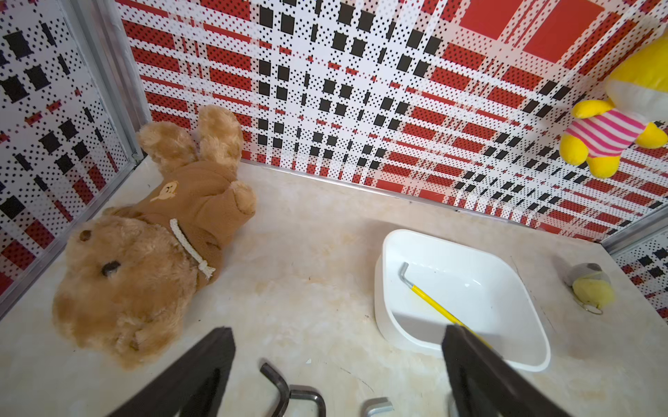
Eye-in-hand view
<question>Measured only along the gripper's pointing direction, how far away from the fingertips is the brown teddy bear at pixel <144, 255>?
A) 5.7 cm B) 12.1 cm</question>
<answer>B)</answer>
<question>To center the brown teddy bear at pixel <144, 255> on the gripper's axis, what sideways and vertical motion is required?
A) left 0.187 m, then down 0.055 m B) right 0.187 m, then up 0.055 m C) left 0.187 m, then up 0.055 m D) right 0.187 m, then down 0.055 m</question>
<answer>A)</answer>
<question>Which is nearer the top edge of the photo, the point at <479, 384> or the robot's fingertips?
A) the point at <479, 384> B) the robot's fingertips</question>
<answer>B)</answer>
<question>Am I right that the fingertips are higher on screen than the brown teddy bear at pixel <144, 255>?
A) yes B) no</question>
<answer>B)</answer>
